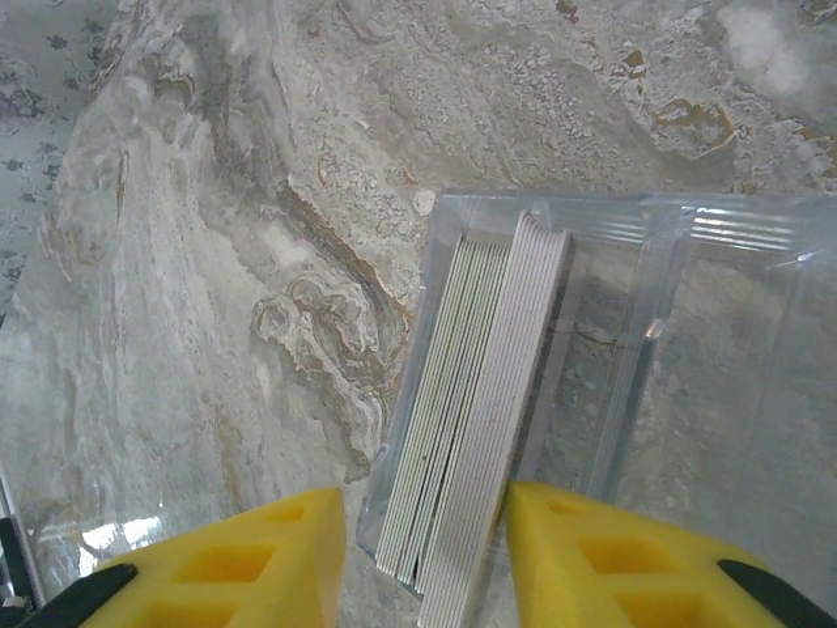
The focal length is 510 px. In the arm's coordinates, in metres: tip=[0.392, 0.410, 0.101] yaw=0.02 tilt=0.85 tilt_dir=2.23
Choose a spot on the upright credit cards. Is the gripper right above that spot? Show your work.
Upright credit cards: at (478, 393)
Going straight down, the gripper lands at: (451, 501)
Offset right in the picture ≈ 0.007 m
Offset up in the picture ≈ 0.021 m
Picture right, in the arm's axes = (cos(yaw), sin(yaw)) = (cos(0.02), sin(0.02)) = (1.000, 0.020)
Picture up, in the arm's axes = (-sin(yaw), cos(yaw)) = (-0.020, 1.000)
Move = offset right × picture right + offset up × picture up = 0.007 × (1.000, 0.020) + 0.021 × (-0.020, 1.000) = (0.007, 0.021) m
Goal = tip + move = (0.392, 0.410) + (0.007, 0.021) = (0.399, 0.431) m
Distance to move = √(0.007² + 0.021²) = 0.022 m
Lined up (within 0.02 m)? 0.022 ≥ 0.02, so no
